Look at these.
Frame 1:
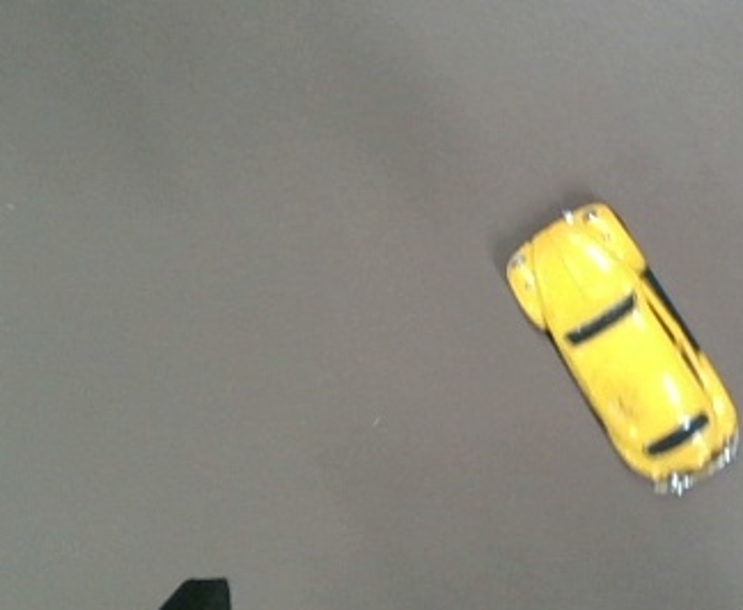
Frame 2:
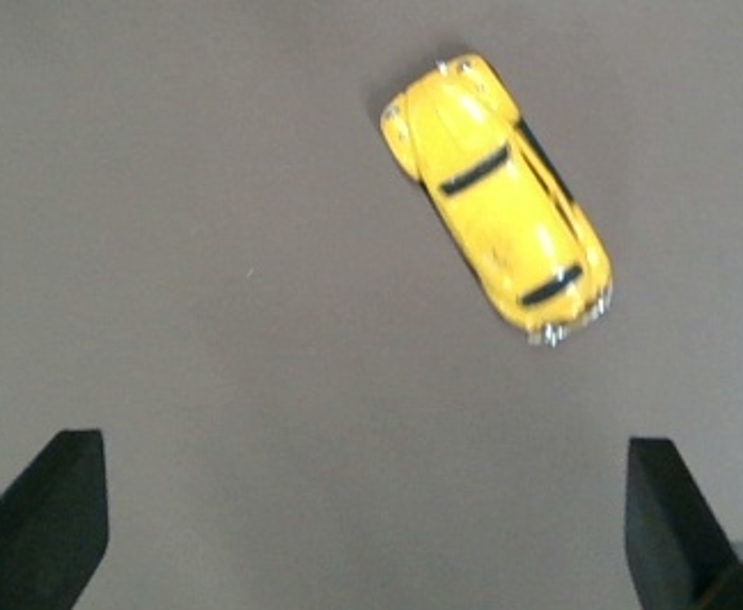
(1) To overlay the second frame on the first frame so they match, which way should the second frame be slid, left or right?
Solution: right
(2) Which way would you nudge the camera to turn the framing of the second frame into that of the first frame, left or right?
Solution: left
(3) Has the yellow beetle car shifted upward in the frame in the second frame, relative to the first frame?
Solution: yes
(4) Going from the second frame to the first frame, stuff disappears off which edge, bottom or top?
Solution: bottom
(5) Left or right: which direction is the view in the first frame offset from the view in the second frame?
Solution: left
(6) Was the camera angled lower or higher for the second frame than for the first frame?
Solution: lower
